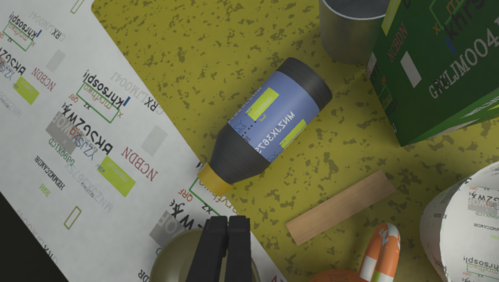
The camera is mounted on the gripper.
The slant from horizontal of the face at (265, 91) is 27 degrees.
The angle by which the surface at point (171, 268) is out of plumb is 54 degrees.
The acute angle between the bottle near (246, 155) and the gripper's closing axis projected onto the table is 44 degrees.
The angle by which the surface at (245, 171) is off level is 61 degrees.
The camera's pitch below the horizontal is 70 degrees.
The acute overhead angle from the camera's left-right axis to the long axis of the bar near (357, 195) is 30 degrees.
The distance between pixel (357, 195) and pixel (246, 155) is 10 centimeters.
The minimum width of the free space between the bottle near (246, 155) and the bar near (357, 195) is 5 centimeters.
